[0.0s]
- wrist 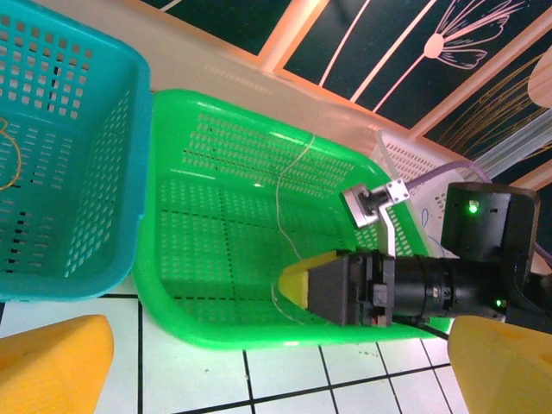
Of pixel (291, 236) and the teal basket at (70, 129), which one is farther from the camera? Pixel (291, 236)
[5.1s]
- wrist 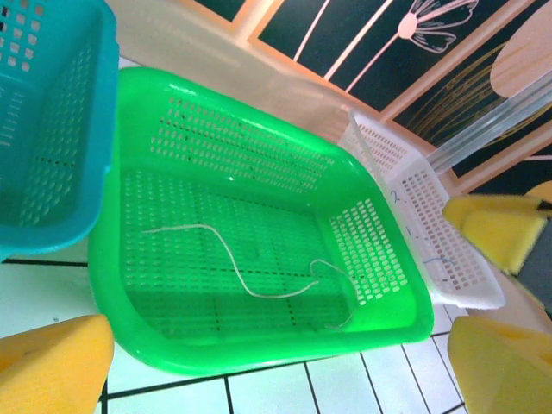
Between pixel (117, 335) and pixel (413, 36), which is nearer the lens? Pixel (117, 335)
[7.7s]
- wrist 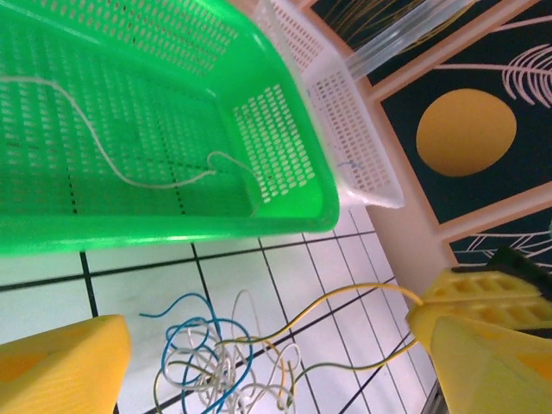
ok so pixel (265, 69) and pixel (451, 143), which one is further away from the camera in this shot Pixel (451, 143)
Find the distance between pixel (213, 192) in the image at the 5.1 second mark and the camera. Approx. 40.9 centimeters
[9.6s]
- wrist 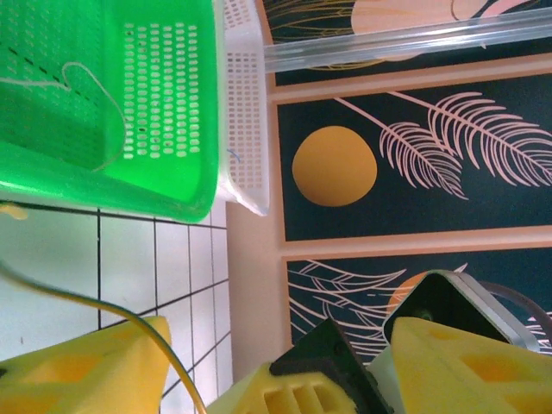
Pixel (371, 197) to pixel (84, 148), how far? Approx. 57.1 centimeters
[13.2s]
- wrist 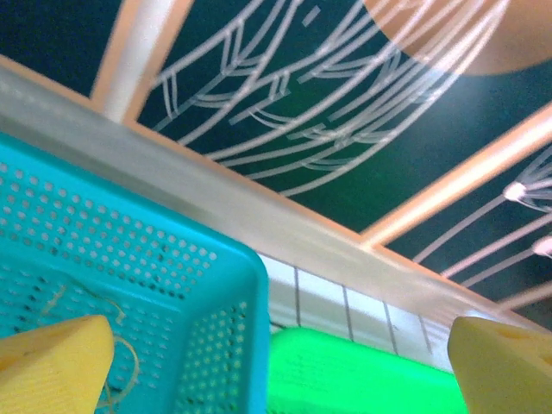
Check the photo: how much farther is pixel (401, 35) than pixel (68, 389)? Approx. 19.3 centimeters
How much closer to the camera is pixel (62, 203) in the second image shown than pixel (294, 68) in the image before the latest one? 56.1 centimeters
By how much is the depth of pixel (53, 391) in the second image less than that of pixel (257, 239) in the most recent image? 39.3 centimeters
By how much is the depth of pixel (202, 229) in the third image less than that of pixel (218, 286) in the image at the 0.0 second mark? 16.2 centimeters
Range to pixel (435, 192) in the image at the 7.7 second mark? Approx. 71.7 centimeters
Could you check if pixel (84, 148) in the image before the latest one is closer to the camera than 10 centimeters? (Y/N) N
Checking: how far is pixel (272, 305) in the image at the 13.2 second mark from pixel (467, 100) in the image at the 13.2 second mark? Approx. 32.1 centimeters
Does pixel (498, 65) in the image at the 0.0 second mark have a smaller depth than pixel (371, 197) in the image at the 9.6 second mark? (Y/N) Y
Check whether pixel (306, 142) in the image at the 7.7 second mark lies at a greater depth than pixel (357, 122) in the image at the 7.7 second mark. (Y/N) N
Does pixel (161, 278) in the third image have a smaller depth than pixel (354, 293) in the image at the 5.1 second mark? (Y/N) Y
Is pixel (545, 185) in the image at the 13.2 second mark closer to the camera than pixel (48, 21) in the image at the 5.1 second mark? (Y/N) N
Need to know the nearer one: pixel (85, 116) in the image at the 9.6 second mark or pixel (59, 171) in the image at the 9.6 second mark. Pixel (59, 171) in the image at the 9.6 second mark
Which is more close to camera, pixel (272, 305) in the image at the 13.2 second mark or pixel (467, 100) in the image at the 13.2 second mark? Pixel (467, 100) in the image at the 13.2 second mark
